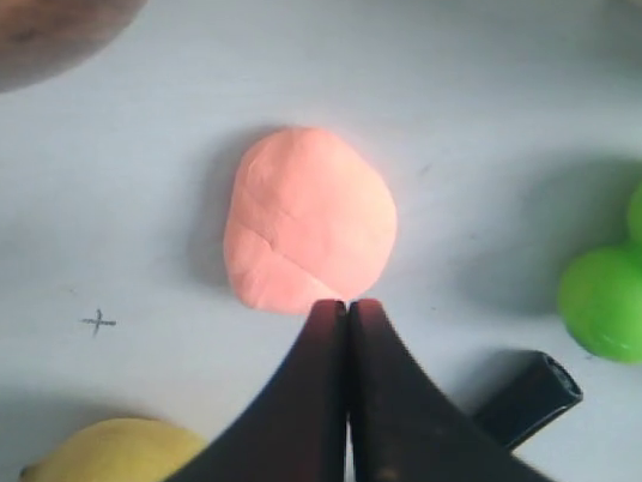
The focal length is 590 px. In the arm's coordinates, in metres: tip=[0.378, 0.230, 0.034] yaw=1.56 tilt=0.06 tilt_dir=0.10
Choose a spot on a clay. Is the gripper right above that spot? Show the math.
Clay: pixel (310, 235)
Going straight down, the gripper lands at: (345, 240)
Error right in the picture: about -0.009 m
Error up in the picture: about 0.001 m
Picture right, in the arm's axes = (cos(yaw), sin(yaw)) = (cos(1.56), sin(1.56)) = (0.011, 1.000)
Picture up, in the arm's axes = (-sin(yaw), cos(yaw)) = (-1.000, 0.011)
Move = error right * picture right + error up * picture up = -0.009 * (0.011, 1.000) + 0.001 * (-1.000, 0.011) = (-0.001, -0.009) m
Target = tip + move = (0.378, 0.230) + (-0.001, -0.009) = (0.377, 0.221) m
Distance to move = sqrt((-0.001)^2 + (-0.009)^2) = 0.009 m
Lined up (within 0.02 m)? 0.009 < 0.02, so yes
